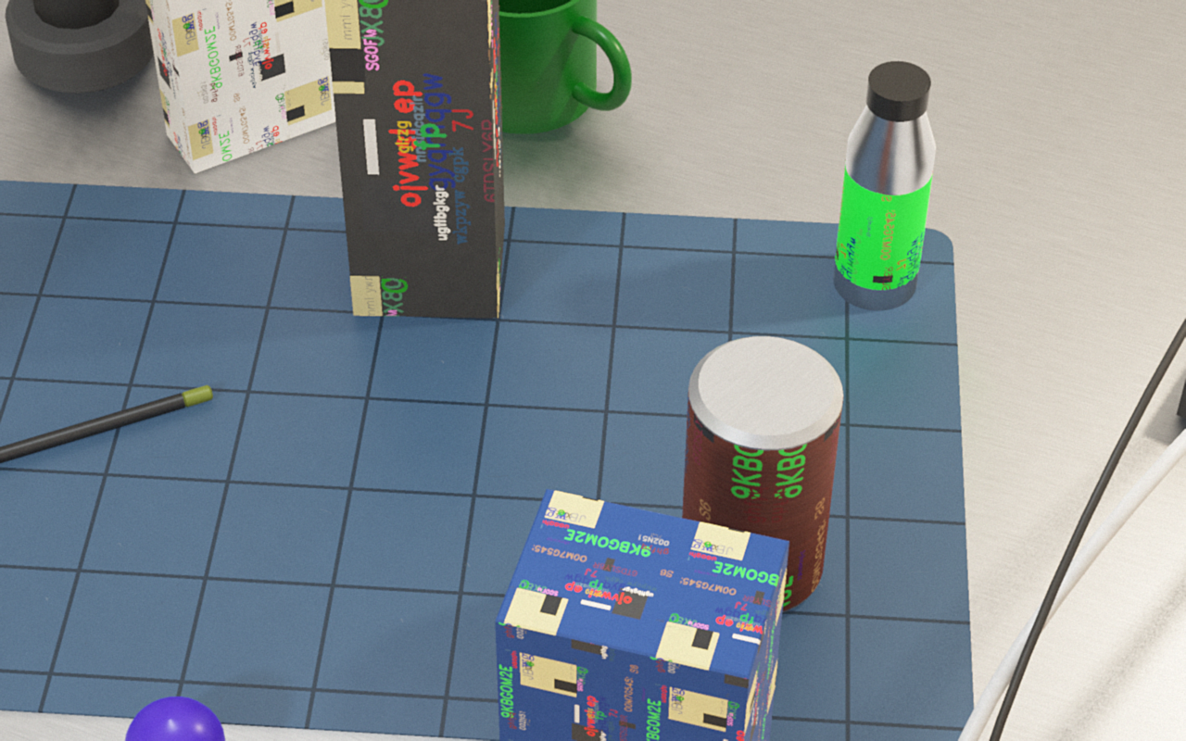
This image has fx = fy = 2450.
**Question:** Tell me if the bottle @ (886, 190) is wider than 4 inches. Write 1 for yes and 0 for no.
**Answer:** 0

**Question:** How far is the can @ (765, 448) from me, looking through this camera, in inches?
**Answer:** 40.3

